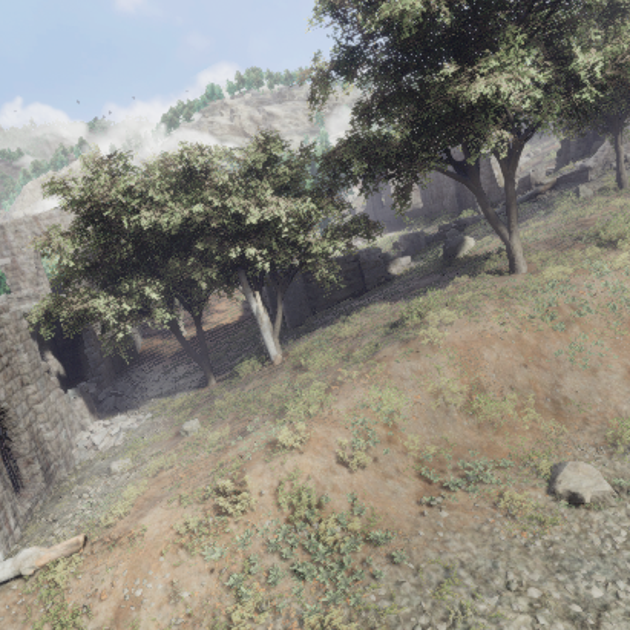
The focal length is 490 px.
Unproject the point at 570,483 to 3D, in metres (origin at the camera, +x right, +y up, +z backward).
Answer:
(5.75, -3.85, -11.12)

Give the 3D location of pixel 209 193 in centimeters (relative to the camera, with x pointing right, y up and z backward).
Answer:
(-366, 406, -1693)

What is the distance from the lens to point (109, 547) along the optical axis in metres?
9.97

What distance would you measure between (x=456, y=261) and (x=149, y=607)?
1869cm

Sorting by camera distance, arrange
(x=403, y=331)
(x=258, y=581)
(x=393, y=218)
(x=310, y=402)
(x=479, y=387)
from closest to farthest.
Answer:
(x=258, y=581)
(x=310, y=402)
(x=479, y=387)
(x=403, y=331)
(x=393, y=218)

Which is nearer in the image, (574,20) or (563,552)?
(563,552)

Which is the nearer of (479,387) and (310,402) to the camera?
(310,402)

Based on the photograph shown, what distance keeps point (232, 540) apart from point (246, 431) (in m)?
4.09

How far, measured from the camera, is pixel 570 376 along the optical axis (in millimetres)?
14237

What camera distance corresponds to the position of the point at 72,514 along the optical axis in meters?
12.5

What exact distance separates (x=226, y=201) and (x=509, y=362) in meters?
10.1

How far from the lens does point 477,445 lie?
508 inches

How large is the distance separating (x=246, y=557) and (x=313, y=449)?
119 inches

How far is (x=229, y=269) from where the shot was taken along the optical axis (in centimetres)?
1805

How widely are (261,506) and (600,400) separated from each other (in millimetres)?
9609

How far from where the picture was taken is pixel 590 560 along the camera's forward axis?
31.0 feet

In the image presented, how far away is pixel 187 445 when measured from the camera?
562 inches

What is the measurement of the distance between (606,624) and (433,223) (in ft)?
131

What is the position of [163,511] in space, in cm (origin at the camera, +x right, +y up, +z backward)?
(-351, -453, -1079)

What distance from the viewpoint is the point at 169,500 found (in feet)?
36.0

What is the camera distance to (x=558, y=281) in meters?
17.0

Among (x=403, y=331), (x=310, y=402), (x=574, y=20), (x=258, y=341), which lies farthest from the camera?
(x=258, y=341)
